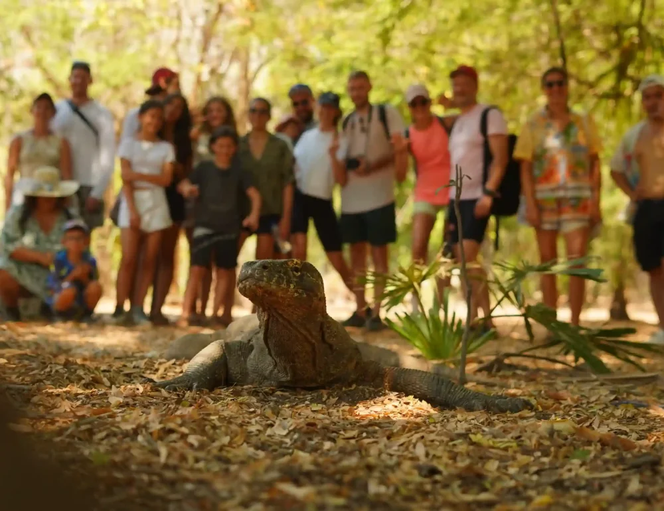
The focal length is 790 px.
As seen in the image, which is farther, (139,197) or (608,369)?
(139,197)

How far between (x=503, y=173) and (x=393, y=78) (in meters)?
5.81

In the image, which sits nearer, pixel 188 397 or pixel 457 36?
pixel 188 397

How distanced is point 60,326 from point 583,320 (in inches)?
256

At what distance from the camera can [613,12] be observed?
9.95 meters

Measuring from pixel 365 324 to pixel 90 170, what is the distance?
3.28 m

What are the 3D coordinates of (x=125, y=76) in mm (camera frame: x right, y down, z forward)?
(-3550, -3071, 13508)

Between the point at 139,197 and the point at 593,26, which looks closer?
the point at 139,197

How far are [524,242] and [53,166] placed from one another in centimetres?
1452

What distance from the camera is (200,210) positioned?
761cm

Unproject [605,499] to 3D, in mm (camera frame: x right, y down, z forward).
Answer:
(891, 794, 2561)

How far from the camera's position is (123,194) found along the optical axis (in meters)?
7.72

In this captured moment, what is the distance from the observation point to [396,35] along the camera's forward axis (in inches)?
475

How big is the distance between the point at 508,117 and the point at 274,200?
5679 millimetres

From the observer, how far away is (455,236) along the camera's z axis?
6871 millimetres

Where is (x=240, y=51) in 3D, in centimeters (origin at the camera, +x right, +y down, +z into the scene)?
(-167, -375, 1444)

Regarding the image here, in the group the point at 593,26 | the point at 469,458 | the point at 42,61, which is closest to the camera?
the point at 469,458

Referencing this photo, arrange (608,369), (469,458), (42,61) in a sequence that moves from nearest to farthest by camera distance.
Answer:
(469,458), (608,369), (42,61)

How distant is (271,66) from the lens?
13.9 metres

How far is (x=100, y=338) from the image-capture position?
6.55 metres

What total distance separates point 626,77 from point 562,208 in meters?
3.76

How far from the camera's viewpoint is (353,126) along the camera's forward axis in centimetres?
762

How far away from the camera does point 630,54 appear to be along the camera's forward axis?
382 inches
